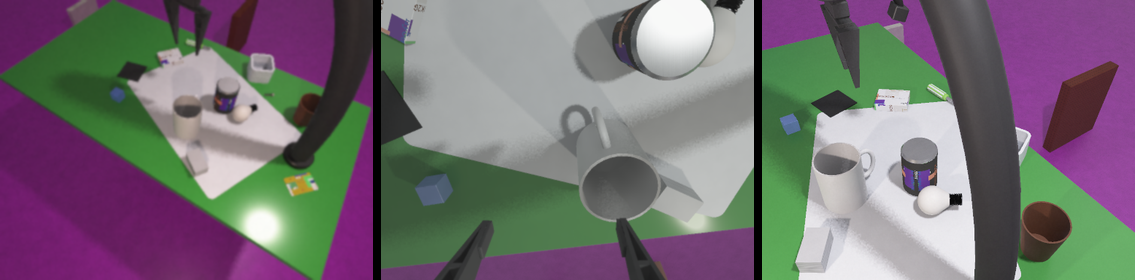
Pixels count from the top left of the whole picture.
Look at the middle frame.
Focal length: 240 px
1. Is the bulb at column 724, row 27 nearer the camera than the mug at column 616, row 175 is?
Yes.
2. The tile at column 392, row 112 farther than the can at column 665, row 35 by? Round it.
14 cm farther.
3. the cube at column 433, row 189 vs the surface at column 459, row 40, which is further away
The cube at column 433, row 189 is further.
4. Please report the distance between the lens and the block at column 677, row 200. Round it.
It's about 36 cm away.
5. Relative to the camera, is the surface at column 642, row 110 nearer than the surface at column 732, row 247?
Yes.
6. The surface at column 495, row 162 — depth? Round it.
Its depth is about 38 cm.
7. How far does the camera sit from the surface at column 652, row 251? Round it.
About 164 cm from the camera.
